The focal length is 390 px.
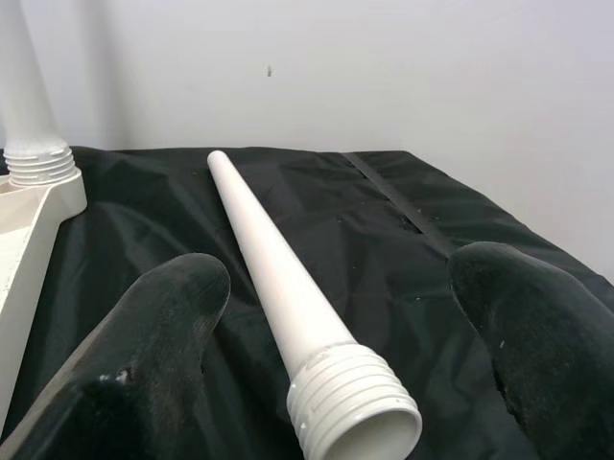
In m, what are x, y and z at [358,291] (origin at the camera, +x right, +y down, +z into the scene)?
(0.033, 0.048, 0.262)

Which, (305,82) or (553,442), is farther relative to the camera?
(305,82)

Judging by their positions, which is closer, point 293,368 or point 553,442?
point 553,442

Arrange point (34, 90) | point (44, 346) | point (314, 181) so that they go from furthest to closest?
point (314, 181) > point (34, 90) > point (44, 346)

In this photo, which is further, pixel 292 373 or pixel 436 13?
pixel 436 13

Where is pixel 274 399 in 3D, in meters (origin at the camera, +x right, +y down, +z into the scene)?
(-0.016, 0.086, 0.186)

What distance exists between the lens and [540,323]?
0.07 meters

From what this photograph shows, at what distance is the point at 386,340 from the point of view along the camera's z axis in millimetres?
222

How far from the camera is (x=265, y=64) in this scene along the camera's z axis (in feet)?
1.43

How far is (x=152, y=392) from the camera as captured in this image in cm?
6.1

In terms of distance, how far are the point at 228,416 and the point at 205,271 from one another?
11.4 cm

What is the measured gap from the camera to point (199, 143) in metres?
0.46

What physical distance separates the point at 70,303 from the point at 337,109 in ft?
1.15

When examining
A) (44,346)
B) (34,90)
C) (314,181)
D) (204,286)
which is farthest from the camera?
(314,181)

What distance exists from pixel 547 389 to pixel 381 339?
16.2 centimetres

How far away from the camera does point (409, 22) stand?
44.7 cm

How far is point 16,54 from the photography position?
0.977ft

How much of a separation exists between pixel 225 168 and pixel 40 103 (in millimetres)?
160

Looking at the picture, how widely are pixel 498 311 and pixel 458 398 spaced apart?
131 mm

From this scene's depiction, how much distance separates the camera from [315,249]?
30.5 cm

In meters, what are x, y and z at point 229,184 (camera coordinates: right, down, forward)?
(-0.069, -0.031, 0.340)

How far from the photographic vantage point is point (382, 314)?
243mm
